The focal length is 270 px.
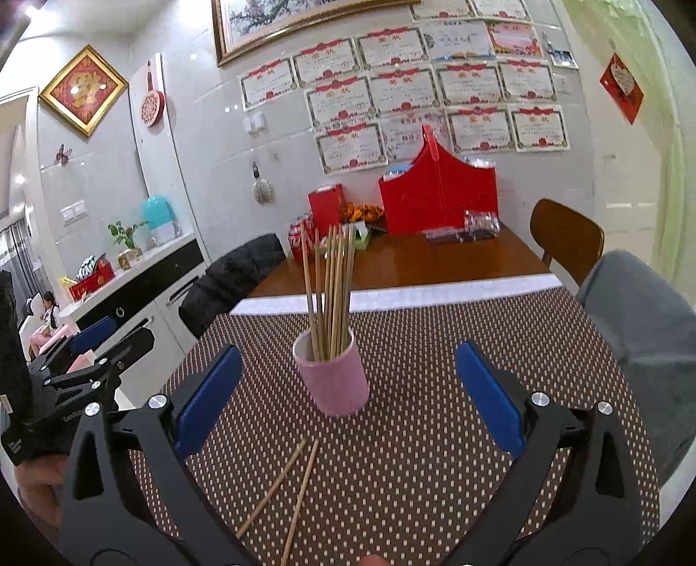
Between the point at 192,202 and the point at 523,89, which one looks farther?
the point at 192,202

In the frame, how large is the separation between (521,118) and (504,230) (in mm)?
520

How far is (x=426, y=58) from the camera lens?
78.6 cm

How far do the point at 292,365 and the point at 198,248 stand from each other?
1230mm

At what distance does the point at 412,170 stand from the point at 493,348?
0.638m

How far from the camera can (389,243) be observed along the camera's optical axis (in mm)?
900

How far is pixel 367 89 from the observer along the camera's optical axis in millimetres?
899

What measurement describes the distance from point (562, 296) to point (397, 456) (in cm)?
43.1

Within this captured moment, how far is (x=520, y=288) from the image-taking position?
478 millimetres

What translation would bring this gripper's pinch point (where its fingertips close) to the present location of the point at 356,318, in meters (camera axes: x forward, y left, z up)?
(0.414, -0.015, -0.064)

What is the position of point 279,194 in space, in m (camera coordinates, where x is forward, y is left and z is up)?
(1.175, 0.320, 0.340)

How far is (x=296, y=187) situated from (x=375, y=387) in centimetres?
98.3

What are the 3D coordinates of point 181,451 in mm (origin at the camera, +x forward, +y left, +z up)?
(57, 53, -57)

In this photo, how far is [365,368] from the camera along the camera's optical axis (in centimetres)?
41.1

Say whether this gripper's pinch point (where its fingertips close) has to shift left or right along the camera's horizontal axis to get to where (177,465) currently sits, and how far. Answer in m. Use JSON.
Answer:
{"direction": "left", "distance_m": 0.044}

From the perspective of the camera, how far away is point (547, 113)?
74.8 centimetres

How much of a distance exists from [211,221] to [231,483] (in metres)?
1.349

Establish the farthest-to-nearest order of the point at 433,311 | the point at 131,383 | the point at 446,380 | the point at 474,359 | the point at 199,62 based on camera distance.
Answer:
the point at 199,62, the point at 131,383, the point at 433,311, the point at 446,380, the point at 474,359

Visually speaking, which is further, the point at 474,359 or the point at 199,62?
the point at 199,62

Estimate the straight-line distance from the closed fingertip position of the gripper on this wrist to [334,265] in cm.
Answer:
22.9

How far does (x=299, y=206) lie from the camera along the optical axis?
3.878 ft

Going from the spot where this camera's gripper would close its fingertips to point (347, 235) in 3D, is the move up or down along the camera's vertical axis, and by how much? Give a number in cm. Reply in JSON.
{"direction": "up", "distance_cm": 7.9}

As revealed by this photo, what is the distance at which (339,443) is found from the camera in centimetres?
29.2

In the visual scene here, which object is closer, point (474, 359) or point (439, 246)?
point (474, 359)

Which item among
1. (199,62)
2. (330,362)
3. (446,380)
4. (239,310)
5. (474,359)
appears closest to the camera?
(474,359)

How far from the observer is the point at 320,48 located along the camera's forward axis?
838mm

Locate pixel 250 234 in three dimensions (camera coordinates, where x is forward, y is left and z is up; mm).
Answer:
(1304, 505, 174)
